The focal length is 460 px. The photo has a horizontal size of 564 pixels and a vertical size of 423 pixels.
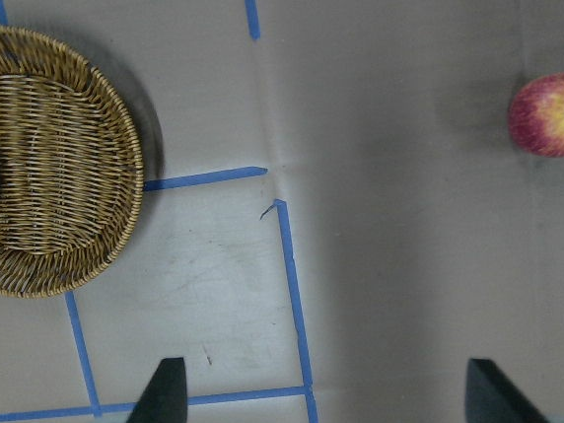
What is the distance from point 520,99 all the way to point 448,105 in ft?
0.200

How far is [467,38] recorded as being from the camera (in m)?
0.415

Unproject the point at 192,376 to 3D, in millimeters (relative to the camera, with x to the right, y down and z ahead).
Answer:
(-95, 175, 481)

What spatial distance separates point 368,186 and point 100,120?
0.865ft

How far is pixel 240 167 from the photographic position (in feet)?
1.453

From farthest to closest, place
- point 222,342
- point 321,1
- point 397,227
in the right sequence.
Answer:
1. point 222,342
2. point 397,227
3. point 321,1

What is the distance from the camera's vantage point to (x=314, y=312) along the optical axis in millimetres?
463

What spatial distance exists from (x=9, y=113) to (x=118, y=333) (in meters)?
0.243

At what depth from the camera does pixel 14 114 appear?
0.437m

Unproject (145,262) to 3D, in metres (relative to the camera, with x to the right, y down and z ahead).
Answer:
(-0.139, 0.052, 0.463)

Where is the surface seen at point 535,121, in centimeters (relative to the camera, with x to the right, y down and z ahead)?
(20.6, -7.3, 37.1)

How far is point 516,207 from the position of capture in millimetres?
437

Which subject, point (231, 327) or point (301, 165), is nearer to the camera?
point (301, 165)

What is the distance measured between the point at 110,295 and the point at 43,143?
16.4cm

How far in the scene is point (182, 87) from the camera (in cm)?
43.4

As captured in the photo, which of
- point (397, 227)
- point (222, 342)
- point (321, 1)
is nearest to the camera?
point (321, 1)

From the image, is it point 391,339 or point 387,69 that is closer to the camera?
point 387,69

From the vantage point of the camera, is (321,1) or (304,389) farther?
(304,389)

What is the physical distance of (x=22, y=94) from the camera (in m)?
0.432

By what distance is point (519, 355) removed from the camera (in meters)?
0.460

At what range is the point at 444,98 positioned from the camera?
1.391 feet

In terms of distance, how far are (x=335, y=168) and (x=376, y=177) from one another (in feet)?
0.131
